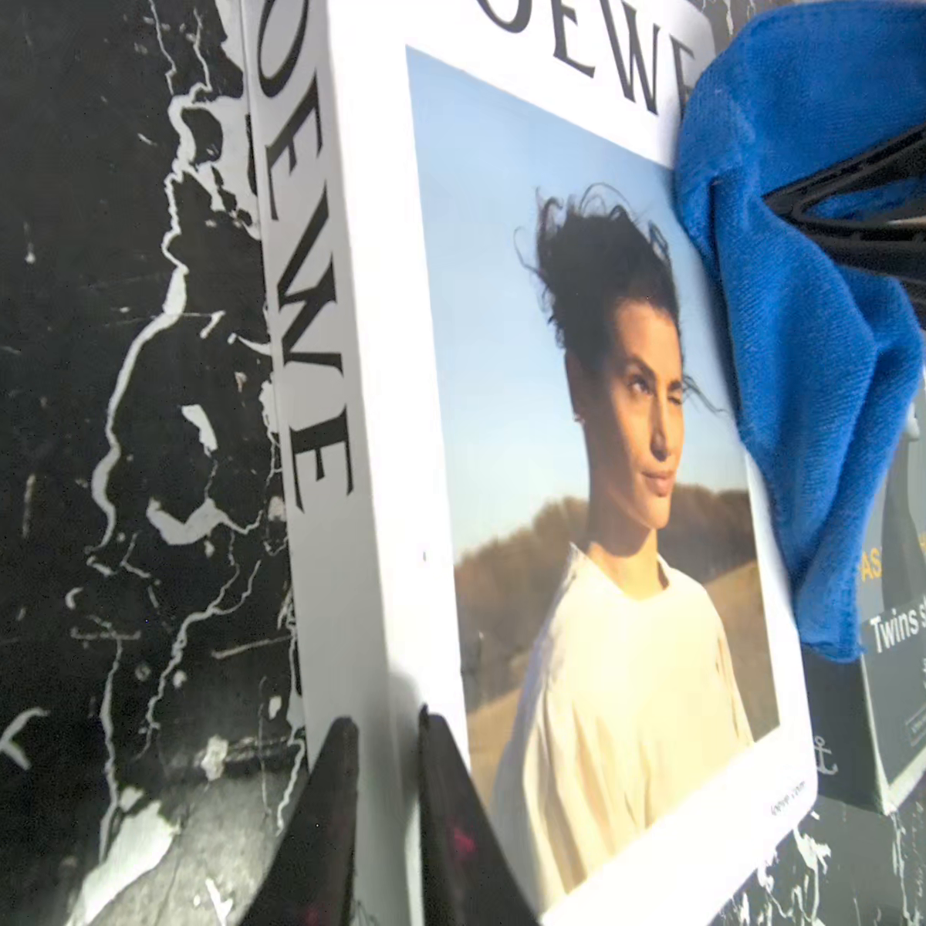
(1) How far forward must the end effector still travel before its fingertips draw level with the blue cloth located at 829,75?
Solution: 146 mm
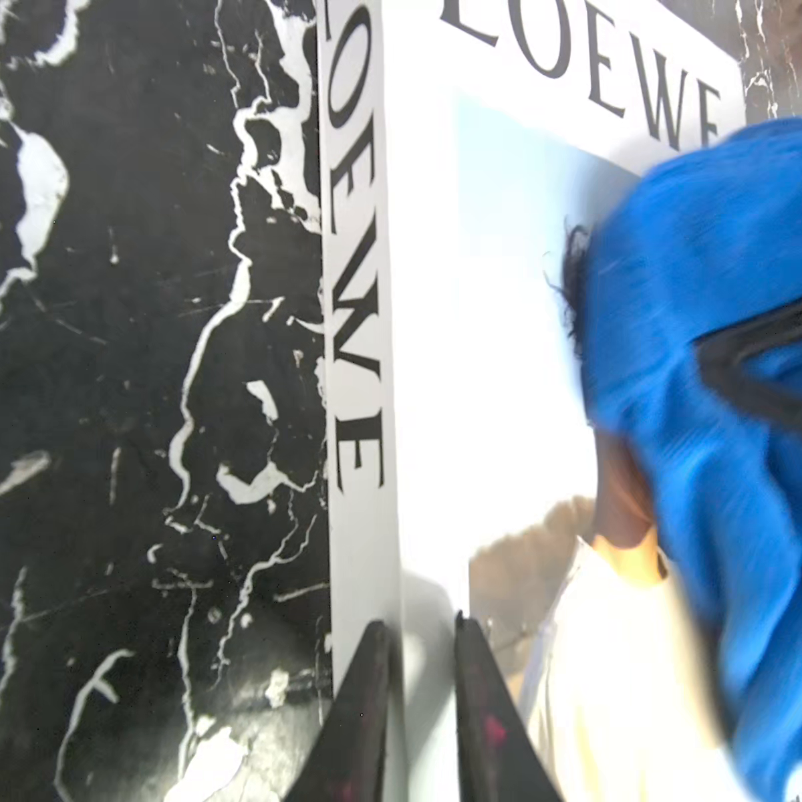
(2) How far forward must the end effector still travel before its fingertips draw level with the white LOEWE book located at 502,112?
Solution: 98 mm
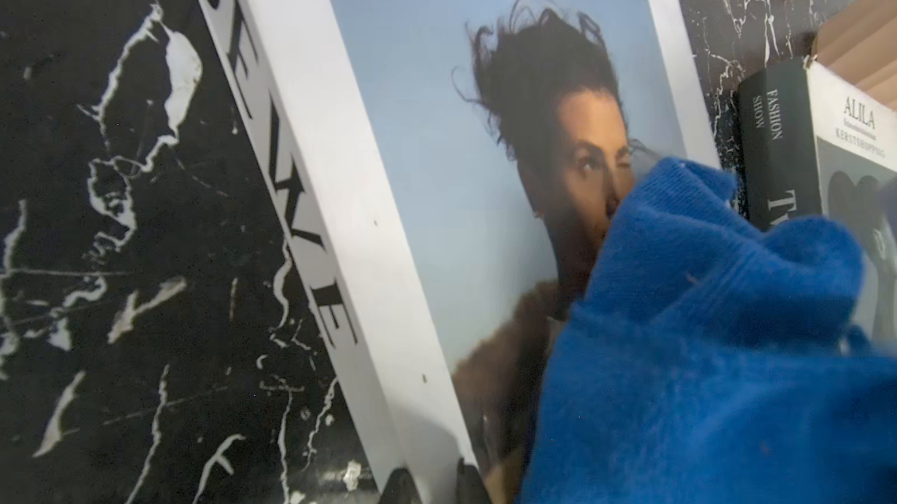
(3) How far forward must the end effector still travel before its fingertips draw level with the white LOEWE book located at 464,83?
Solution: 65 mm
